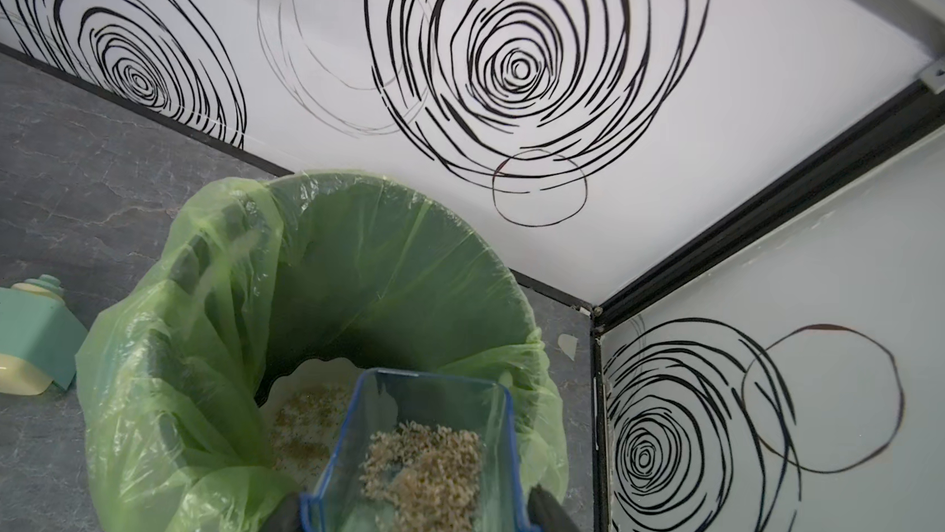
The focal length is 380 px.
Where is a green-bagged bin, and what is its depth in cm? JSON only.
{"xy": [373, 207], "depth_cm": 24.7}
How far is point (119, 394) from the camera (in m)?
0.148
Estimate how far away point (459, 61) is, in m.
0.401
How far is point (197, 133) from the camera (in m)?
0.541
